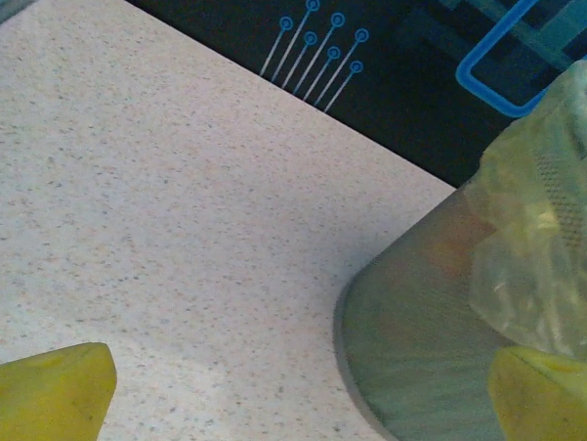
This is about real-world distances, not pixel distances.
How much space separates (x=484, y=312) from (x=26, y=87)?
1.465 ft

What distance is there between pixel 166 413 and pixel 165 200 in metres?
0.195

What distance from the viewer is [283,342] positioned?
364 millimetres

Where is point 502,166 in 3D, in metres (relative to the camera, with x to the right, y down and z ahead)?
(0.131, -0.034, 0.236)

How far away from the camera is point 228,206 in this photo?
41.4 centimetres

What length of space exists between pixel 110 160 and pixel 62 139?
0.153ft

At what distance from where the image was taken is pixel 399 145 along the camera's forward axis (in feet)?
2.004

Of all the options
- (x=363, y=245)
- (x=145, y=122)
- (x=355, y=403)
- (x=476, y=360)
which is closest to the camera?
(x=476, y=360)

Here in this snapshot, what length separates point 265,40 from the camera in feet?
1.708

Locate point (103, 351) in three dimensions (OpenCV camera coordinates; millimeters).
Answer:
(-45, 31, 90)

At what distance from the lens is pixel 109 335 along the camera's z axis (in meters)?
0.299

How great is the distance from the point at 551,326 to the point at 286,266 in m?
0.261

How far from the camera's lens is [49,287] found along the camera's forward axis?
0.297 meters

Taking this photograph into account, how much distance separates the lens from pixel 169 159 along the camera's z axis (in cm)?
41.0

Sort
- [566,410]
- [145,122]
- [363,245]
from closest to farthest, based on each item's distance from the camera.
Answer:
1. [566,410]
2. [145,122]
3. [363,245]

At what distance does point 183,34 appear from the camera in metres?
0.526

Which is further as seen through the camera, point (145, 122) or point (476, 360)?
point (145, 122)

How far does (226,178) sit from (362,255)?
0.190 meters

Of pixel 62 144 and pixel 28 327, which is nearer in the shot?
pixel 28 327

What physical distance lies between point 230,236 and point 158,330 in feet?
0.393

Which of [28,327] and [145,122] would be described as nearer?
[28,327]

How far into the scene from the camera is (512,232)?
0.203 m

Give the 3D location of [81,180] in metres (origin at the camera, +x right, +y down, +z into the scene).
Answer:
(-0.198, -0.037, 0.353)
